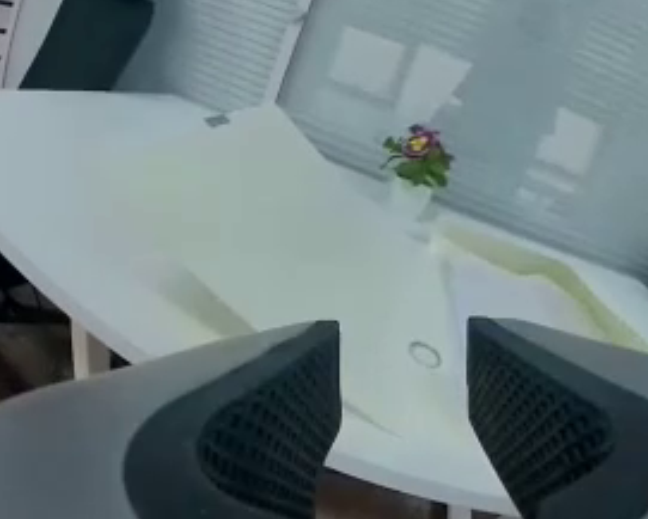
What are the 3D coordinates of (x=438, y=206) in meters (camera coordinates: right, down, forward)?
(0.236, -0.103, 0.719)

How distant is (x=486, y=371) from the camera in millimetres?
105

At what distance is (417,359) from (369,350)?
0.140ft

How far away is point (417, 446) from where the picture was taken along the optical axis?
0.222 meters

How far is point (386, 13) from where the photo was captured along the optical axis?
1.986 feet

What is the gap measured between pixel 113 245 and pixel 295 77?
1.875ft

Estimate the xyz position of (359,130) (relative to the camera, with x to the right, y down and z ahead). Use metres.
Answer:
(0.069, -0.267, 0.717)

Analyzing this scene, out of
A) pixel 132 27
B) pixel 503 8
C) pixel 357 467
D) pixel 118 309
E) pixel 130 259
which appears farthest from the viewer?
pixel 132 27

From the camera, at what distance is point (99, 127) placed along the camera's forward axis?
47.6 cm

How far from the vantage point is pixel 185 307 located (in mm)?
271

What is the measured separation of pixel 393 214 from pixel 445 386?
332 millimetres

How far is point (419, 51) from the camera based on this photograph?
2.026 ft

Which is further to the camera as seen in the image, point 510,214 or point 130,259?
point 510,214

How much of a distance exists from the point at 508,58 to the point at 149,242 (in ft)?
2.255

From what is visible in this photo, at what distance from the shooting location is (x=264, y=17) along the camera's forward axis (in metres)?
0.678

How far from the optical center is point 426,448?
0.725ft

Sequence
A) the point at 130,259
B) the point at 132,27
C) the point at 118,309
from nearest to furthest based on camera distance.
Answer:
the point at 118,309, the point at 130,259, the point at 132,27

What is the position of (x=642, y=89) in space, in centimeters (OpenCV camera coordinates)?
(66.3, -31.8, 50.5)

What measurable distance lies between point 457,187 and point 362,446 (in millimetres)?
609

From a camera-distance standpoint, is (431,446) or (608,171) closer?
(431,446)

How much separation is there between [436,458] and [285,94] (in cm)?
72.0

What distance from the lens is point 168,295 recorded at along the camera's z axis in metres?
0.274
